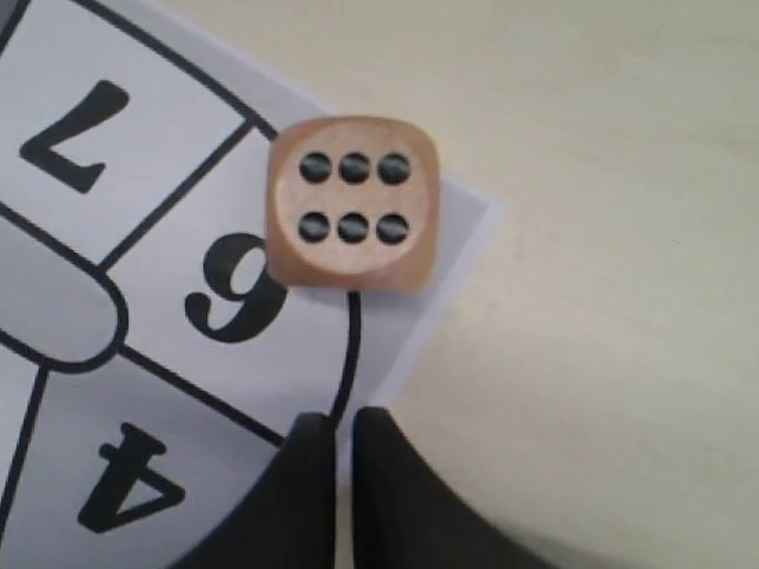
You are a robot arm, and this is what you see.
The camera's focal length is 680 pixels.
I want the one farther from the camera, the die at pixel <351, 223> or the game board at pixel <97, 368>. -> The game board.
